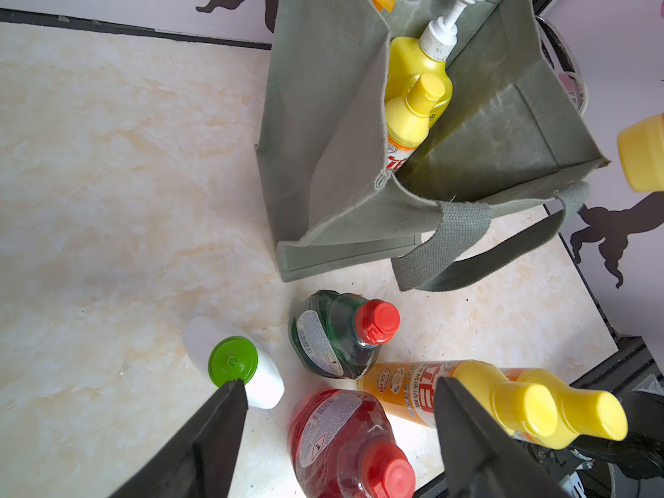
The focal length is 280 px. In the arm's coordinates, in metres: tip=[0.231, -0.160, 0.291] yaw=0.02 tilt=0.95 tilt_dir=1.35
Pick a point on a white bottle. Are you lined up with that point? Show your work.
White bottle: pixel (225, 353)
Where the gripper would land if it went straight down: (282, 388)
Gap right in the picture ≈ -0.043 m
Gap up in the picture ≈ 0.018 m
Picture right, in the arm's axes = (cos(yaw), sin(yaw)) = (cos(0.02), sin(0.02)) = (1.000, 0.020)
Picture up, in the arm's axes = (-sin(yaw), cos(yaw)) = (-0.020, 1.000)
Move = gap right × picture right + gap up × picture up = -0.043 × (1.000, 0.020) + 0.018 × (-0.020, 1.000) = (-0.043, 0.017) m
New position = tip + move = (0.231, -0.160) + (-0.043, 0.017) = (0.188, -0.143) m
Distance to move = √((-0.043)² + 0.017²) = 0.046 m
Lined up (within 0.02 m)? 0.046 ≥ 0.02, so no
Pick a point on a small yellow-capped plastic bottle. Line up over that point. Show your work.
Small yellow-capped plastic bottle: pixel (590, 410)
Where the gripper would land if it went straight down: (282, 388)
Gap right in the picture ≈ 0.200 m
Gap up in the picture ≈ -0.013 m
Picture right, in the arm's axes = (cos(yaw), sin(yaw)) = (cos(0.02), sin(0.02)) = (1.000, 0.020)
Picture up, in the arm's axes = (-sin(yaw), cos(yaw)) = (-0.020, 1.000)
Move = gap right × picture right + gap up × picture up = 0.200 × (1.000, 0.020) + (-0.013) × (-0.020, 1.000) = (0.200, -0.009) m
New position = tip + move = (0.231, -0.160) + (0.200, -0.009) = (0.431, -0.169) m
Distance to move = √(0.200² + (-0.009)²) = 0.200 m
Lined up already (within 0.02 m)? 0.200 ≥ 0.02, so no
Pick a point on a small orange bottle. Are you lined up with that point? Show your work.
Small orange bottle: pixel (660, 164)
Where the gripper would land if it went straight down: (282, 388)
Gap right in the picture ≈ 0.243 m
Gap up in the picture ≈ 0.139 m
Picture right, in the arm's axes = (cos(yaw), sin(yaw)) = (cos(0.02), sin(0.02)) = (1.000, 0.020)
Picture up, in the arm's axes = (-sin(yaw), cos(yaw)) = (-0.020, 1.000)
Move = gap right × picture right + gap up × picture up = 0.243 × (1.000, 0.020) + 0.139 × (-0.020, 1.000) = (0.240, 0.144) m
New position = tip + move = (0.231, -0.160) + (0.240, 0.144) = (0.471, -0.016) m
Distance to move = √(0.240² + 0.144²) = 0.280 m
Lined up (within 0.02 m)? 0.280 ≥ 0.02, so no
